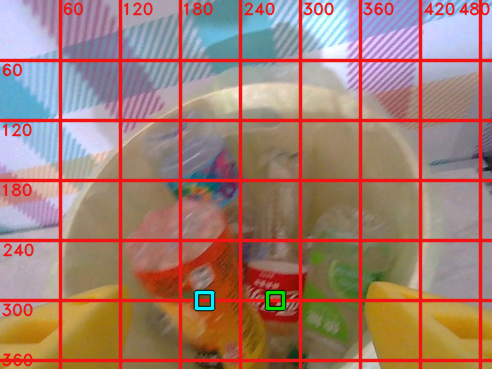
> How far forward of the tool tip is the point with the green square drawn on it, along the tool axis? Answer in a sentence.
To be level with the point with the green square drawn on it, the gripper must still advance 134 mm.
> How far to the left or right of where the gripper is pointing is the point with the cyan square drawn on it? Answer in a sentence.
Taken left-right from the claw, the point with the cyan square drawn on it is located 24 mm left.
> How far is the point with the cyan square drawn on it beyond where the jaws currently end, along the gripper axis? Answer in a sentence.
Ignoring sideways offset, the point with the cyan square drawn on it is ahead of the fingertips along the gripper's axis by 58 mm.
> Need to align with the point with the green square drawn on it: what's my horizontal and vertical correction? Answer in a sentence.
To face the point with the green square drawn on it head-on, the hand should translate 28 mm right and 144 mm down.
